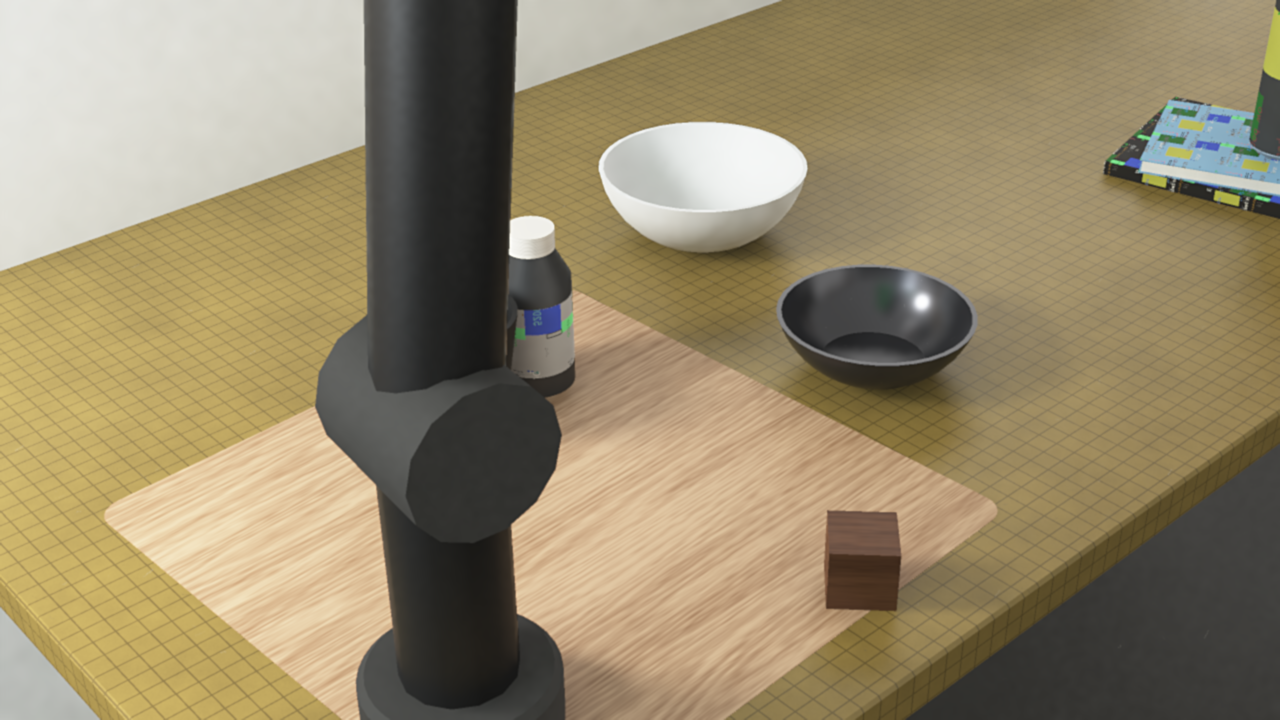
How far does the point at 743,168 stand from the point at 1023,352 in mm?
281

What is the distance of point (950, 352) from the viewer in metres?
1.008

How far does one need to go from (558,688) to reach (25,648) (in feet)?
2.356

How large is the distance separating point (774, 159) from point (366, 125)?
63.6 centimetres

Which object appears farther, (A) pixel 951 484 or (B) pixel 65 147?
(B) pixel 65 147

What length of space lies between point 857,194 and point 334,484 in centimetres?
50.0

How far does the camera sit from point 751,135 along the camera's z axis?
125.0cm

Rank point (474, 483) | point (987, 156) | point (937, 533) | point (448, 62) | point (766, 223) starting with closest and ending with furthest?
point (448, 62)
point (474, 483)
point (937, 533)
point (766, 223)
point (987, 156)

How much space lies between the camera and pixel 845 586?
2.820ft

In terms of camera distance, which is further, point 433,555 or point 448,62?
point 433,555

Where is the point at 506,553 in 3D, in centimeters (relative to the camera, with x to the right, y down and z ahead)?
(-5.9, 8.5, 73.6)

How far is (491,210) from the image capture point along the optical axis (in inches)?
25.37

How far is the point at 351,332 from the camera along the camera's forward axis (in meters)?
0.711

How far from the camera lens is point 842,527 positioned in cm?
86.7

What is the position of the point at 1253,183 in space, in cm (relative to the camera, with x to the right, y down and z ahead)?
(45.4, -13.1, 124.4)

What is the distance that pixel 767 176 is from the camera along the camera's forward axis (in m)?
1.243

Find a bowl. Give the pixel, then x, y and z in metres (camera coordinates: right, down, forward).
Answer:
(702,183), at (0.047, -0.133, 1.262)

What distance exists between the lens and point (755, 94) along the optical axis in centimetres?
144.0
